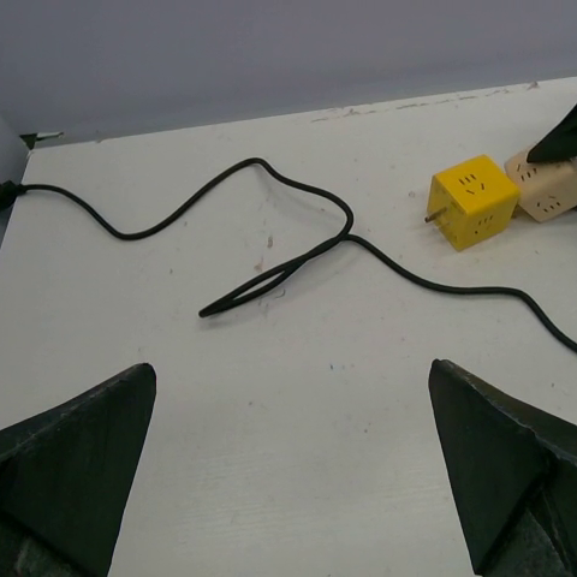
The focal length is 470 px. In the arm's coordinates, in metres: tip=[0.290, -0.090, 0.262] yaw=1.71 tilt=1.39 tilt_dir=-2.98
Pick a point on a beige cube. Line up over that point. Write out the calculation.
Beige cube: pixel (553, 186)
Spot straight below the gripper: (341, 493)
Offset right in the image: about 0.210 m
Offset up in the image: about 0.254 m
Image right, in the arm's axes = (cos(yaw), sin(yaw)) = (cos(1.71), sin(1.71)) = (-0.139, 0.990)
Image up, in the arm's axes = (-sin(yaw), cos(yaw)) = (-0.990, -0.139)
Move = offset right * image right + offset up * image up = 0.210 * (-0.139, 0.990) + 0.254 * (-0.990, -0.139) = (-0.281, 0.173) m
New position = tip + move = (0.290, -0.090) + (-0.281, 0.173) = (0.009, 0.083) m
Distance to move = sqrt((-0.281)^2 + 0.173^2) = 0.330 m
Lined up already (within 0.02 m)? 0.330 >= 0.02, so no
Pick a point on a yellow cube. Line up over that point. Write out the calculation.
Yellow cube: pixel (473, 197)
Spot straight below the gripper: (341, 493)
Offset right in the image: about 0.132 m
Offset up in the image: about 0.241 m
Image right, in the arm's axes = (cos(yaw), sin(yaw)) = (cos(1.71), sin(1.71)) = (-0.139, 0.990)
Image up, in the arm's axes = (-sin(yaw), cos(yaw)) = (-0.990, -0.139)
Move = offset right * image right + offset up * image up = 0.132 * (-0.139, 0.990) + 0.241 * (-0.990, -0.139) = (-0.257, 0.097) m
New position = tip + move = (0.290, -0.090) + (-0.257, 0.097) = (0.033, 0.007) m
Distance to move = sqrt((-0.257)^2 + 0.097^2) = 0.275 m
Lined up already (within 0.02 m)? 0.275 >= 0.02, so no
